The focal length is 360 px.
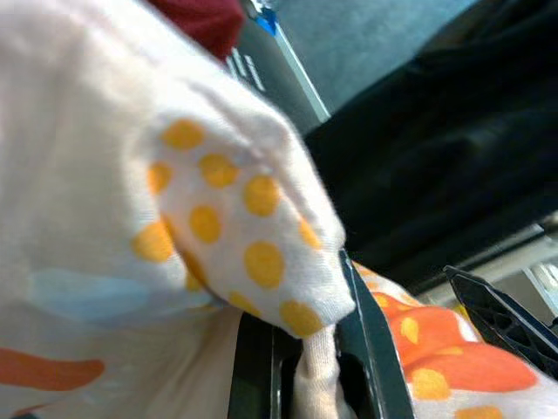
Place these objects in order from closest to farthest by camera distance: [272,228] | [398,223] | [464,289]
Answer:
[272,228], [464,289], [398,223]

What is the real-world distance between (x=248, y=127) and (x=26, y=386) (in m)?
0.093

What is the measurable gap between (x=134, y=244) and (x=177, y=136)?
0.066 feet

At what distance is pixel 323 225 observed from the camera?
0.062m

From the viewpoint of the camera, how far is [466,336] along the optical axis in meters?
0.108

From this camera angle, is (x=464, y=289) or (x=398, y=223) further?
(x=398, y=223)

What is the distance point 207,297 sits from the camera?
0.071 metres

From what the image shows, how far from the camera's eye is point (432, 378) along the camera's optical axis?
3.47 inches

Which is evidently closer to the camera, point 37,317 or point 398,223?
point 37,317

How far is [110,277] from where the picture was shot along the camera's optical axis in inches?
2.54

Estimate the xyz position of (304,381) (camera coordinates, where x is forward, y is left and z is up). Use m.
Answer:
(0.063, -0.003, -0.030)

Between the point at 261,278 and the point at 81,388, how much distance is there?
76 mm

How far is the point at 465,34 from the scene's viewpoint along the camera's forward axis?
1.736 ft

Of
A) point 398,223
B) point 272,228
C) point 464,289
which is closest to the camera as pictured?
point 272,228

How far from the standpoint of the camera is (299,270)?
0.060 m

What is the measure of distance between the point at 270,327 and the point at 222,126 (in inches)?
1.53

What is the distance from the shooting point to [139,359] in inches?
3.70

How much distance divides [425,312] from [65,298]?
10.0 cm

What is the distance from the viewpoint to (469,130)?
488 mm

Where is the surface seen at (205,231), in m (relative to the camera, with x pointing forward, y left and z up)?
(0.064, 0.015, -0.004)

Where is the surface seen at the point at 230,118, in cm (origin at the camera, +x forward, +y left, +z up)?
(6.2, 1.0, 1.6)

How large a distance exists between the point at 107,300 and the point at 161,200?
0.079 ft
